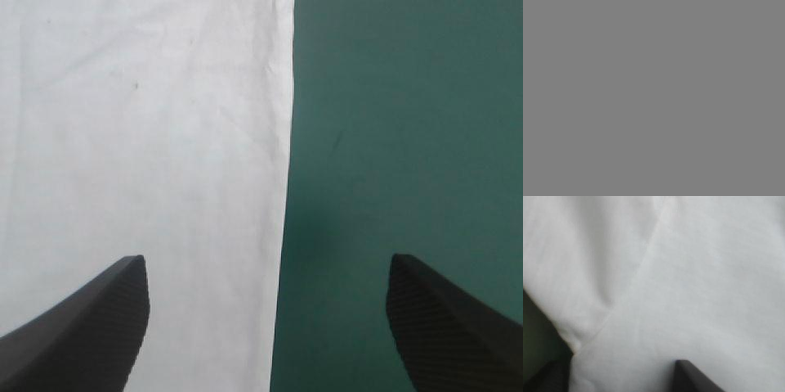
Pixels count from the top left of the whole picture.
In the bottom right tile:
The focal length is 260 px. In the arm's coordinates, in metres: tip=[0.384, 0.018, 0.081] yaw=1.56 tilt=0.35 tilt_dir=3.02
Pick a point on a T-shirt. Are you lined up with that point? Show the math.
T-shirt: at (663, 286)
Going straight down, the gripper lands at: (621, 378)
Gap right in the picture ≈ 0.021 m
Gap up in the picture ≈ 0.041 m
Picture right, in the arm's axes = (cos(yaw), sin(yaw)) = (cos(1.56), sin(1.56)) = (0.011, 1.000)
Picture up, in the arm's axes = (-sin(yaw), cos(yaw)) = (-1.000, 0.011)
Move = gap right × picture right + gap up × picture up = 0.021 × (0.011, 1.000) + 0.041 × (-1.000, 0.011) = (-0.041, 0.021) m
Goal = tip + move = (0.384, 0.018) + (-0.041, 0.021) = (0.343, 0.039) m
Distance to move = √((-0.041)² + 0.021²) = 0.046 m
Lined up (within 0.02 m)? 0.046 ≥ 0.02, so no
